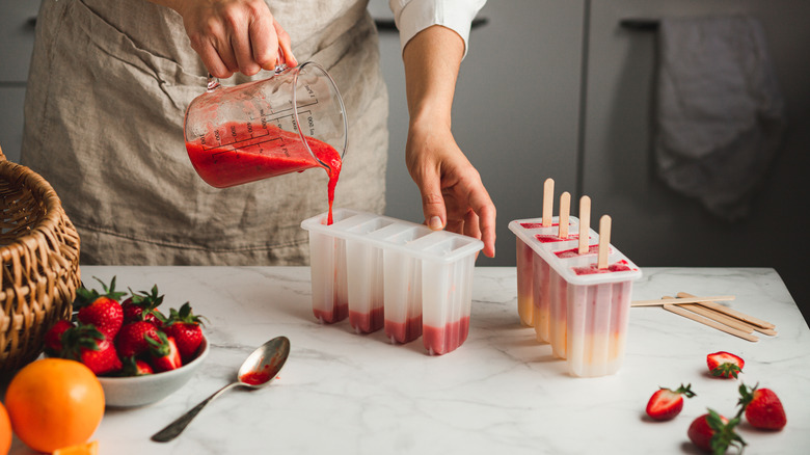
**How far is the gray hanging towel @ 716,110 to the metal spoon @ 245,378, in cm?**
They're about 124 cm apart.

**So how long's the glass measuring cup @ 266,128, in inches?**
Somewhere around 6 in.

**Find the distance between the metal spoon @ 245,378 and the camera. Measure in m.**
It's about 0.98 m away.

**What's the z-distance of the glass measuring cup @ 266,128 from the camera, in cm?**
I'd say 103 cm.

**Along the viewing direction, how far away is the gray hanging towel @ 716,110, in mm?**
I'd estimate 1973 mm.

